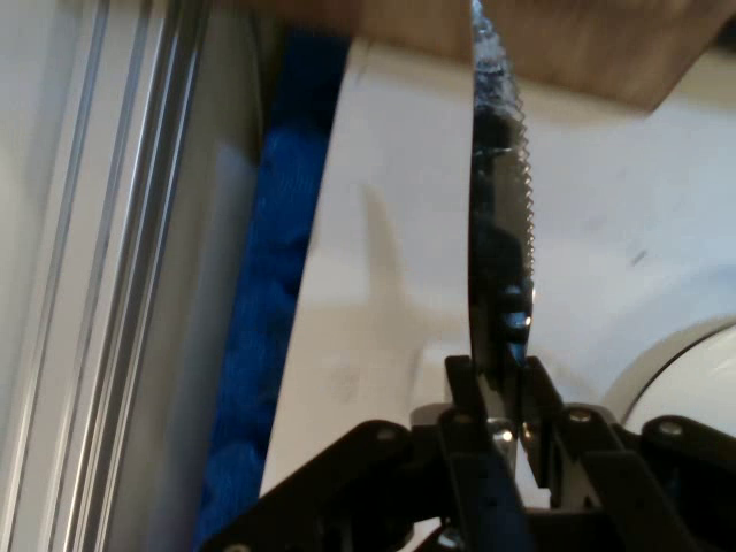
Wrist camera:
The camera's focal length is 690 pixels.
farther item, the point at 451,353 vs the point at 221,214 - The point at 221,214.
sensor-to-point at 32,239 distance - 46.4 centimetres.
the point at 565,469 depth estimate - 12.8 centimetres.
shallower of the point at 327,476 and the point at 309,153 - The point at 327,476.
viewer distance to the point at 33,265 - 46.7 centimetres.
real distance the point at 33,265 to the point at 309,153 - 25.1 centimetres.
